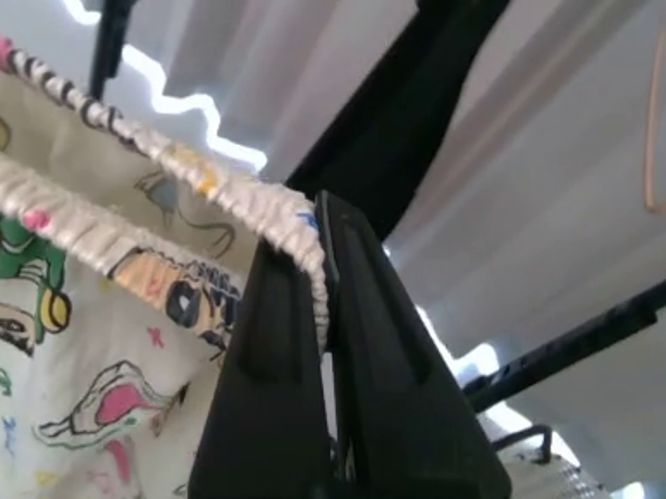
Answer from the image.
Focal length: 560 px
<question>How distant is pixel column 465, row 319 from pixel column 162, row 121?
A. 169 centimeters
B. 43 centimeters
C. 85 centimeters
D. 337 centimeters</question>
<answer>C</answer>
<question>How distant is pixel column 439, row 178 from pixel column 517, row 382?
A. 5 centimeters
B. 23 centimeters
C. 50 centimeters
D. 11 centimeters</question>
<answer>C</answer>
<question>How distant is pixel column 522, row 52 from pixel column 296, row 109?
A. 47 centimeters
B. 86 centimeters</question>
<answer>A</answer>
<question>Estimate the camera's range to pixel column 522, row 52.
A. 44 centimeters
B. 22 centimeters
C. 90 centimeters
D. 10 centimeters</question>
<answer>C</answer>
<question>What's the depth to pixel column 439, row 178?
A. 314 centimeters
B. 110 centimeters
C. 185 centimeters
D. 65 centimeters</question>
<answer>B</answer>
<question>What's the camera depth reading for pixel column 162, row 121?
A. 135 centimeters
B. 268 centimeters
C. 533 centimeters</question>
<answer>A</answer>
